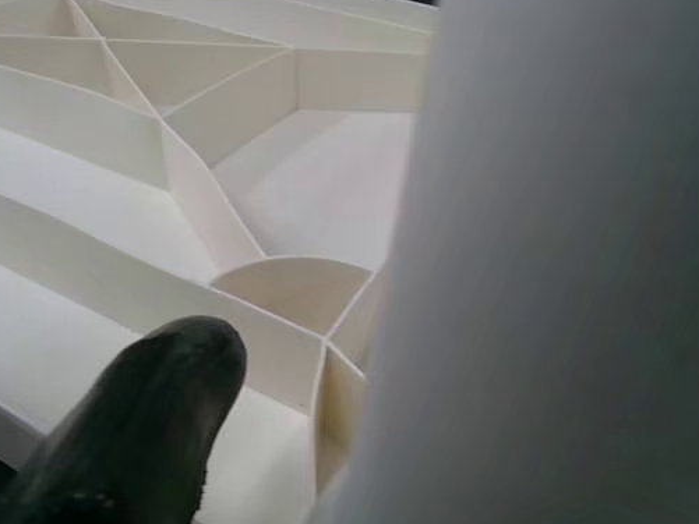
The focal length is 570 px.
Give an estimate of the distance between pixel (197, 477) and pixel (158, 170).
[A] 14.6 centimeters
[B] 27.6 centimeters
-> [A]
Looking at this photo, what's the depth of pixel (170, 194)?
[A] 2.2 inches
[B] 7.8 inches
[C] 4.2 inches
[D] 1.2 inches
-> [B]
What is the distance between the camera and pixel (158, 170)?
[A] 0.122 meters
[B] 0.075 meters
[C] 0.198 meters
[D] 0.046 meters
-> [C]
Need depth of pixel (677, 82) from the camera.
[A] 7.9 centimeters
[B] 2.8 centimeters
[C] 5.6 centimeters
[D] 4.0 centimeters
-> [A]
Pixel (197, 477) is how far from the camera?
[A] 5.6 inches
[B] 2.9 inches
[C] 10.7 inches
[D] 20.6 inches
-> [B]
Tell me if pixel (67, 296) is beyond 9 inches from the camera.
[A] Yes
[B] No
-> [B]
